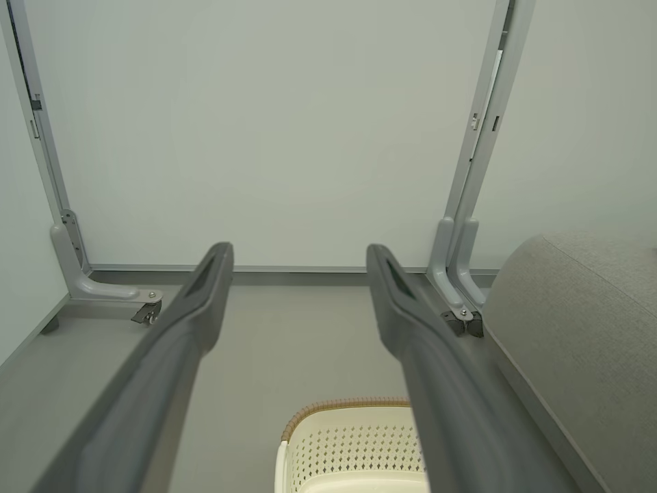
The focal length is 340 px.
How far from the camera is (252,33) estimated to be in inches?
25.04

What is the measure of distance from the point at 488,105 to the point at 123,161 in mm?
842

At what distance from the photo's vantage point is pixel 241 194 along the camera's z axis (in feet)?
2.598

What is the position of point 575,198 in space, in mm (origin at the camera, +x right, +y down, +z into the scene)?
(652, -129, 940)

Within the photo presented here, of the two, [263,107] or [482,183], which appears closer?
[263,107]

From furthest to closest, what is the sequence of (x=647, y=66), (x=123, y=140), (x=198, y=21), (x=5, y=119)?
(x=647, y=66), (x=123, y=140), (x=198, y=21), (x=5, y=119)

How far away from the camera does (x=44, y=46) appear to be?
0.572 m

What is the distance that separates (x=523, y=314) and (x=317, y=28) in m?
0.663

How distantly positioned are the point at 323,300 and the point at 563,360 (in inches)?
20.81

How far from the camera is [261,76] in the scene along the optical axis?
26.60 inches

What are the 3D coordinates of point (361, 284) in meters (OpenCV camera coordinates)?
(0.094, 0.109, 0.998)

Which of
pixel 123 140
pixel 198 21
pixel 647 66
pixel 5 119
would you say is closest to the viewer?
pixel 5 119

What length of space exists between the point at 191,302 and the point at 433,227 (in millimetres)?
901

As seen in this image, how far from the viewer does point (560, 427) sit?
537mm

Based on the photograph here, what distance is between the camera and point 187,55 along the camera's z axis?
632 mm

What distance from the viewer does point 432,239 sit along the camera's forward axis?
3.089 feet

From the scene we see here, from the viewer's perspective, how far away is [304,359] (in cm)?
73.5

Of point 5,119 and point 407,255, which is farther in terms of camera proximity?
point 407,255

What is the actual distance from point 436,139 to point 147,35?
66.3 cm

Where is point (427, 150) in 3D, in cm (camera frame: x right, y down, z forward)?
(23.4, -22.8, 81.9)

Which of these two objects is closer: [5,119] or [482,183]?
[5,119]

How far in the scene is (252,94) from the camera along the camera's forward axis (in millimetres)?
689

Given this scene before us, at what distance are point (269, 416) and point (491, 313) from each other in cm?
47.9
